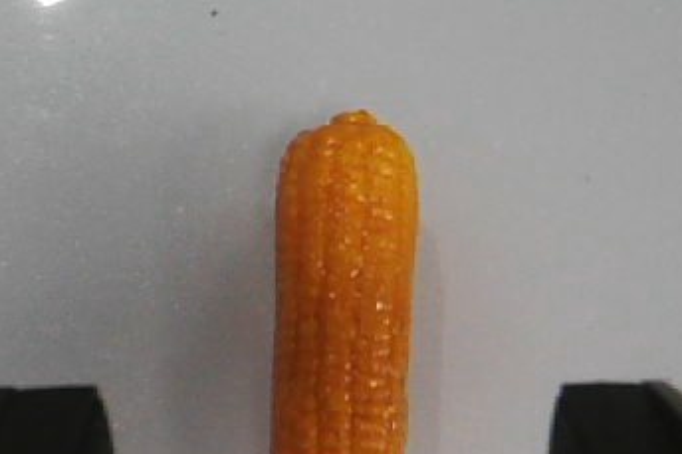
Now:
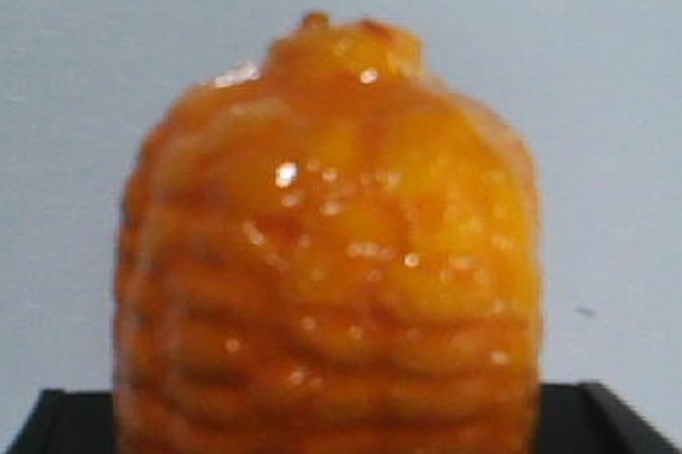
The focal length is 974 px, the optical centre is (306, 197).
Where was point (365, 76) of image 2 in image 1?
moved
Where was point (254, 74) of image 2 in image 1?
moved
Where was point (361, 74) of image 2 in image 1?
moved
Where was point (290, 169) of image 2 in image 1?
moved
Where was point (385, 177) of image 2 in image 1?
moved
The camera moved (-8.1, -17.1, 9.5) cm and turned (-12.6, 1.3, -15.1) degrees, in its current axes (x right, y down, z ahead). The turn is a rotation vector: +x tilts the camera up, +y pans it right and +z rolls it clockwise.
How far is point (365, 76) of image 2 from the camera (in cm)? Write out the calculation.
Same point in image 1: it moved, so can't triangulate
Depth ≈ 9.8 cm
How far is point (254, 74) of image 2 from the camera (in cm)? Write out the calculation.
Same point in image 1: it moved, so can't triangulate
Depth ≈ 10.7 cm
